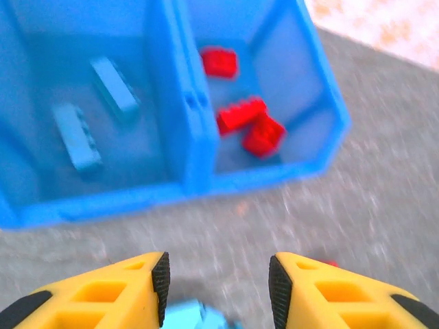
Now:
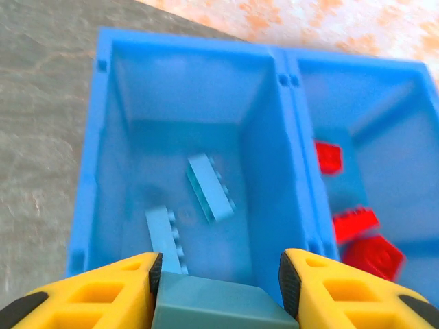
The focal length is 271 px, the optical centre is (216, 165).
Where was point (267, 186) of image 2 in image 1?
[162, 74]
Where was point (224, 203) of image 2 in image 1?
[129, 98]
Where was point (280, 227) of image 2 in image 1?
[171, 100]
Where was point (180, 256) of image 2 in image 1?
[90, 144]
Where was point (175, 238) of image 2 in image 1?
[84, 128]
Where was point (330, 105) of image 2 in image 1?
[221, 11]
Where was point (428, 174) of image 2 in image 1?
[296, 58]
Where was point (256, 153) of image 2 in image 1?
[153, 51]
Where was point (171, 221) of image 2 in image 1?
[79, 114]
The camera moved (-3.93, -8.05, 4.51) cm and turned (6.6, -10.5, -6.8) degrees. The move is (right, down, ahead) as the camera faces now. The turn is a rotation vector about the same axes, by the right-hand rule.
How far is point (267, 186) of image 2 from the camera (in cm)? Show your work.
Match in image 1: (162, 74)
Lens distortion: small
With the camera's turn undone = (162, 74) rotated by (-6.6, 10.5, 6.8) degrees = (222, 106)
Shift in y = 106 − 186 = -80 px
Pixels from centre = 106 − 165 = -59 px
Depth = (focal length × move down − pixels from centre × move ahead) ÷ shift = (271 × (-8.05) − (-59) × 4.51) ÷ (-80) = (-2181.55 − (-266.09)) ÷ (-80) = -1915.46 ÷ (-80) = 23.9 cm
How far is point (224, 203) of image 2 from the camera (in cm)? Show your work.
Match in image 1: (129, 98)
Lens distortion: small
With the camera's turn undone = (129, 98) rotated by (-6.6, 10.5, 6.8) degrees = (189, 126)
Shift in y = 126 − 203 = -77 px
Pixels from centre = 126 − 165 = -39 px
Depth = (focal length × move down − pixels from centre × move ahead) ÷ shift = (271 × (-8.05) − (-39) × 4.51) ÷ (-77) = (-2181.55 − (-175.89)) ÷ (-77) = -2005.66 ÷ (-77) = 26.0 cm
